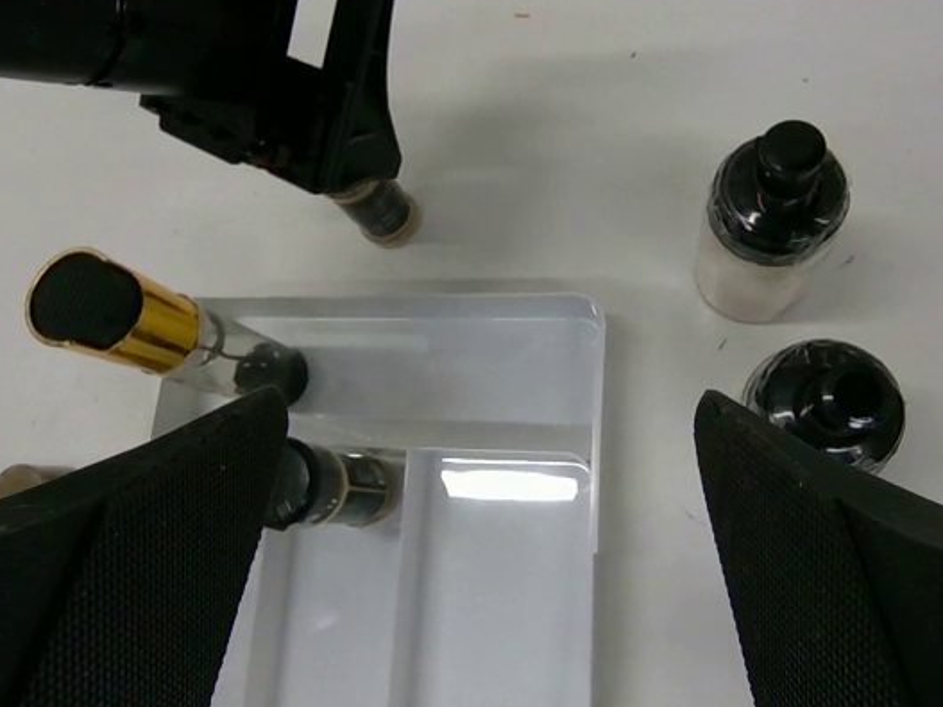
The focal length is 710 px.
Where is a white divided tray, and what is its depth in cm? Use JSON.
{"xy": [433, 629], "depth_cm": 38.5}
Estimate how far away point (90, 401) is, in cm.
47.3
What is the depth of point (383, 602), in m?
0.394
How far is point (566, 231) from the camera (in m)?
0.440
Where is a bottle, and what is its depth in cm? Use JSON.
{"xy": [779, 190], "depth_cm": 28.9}
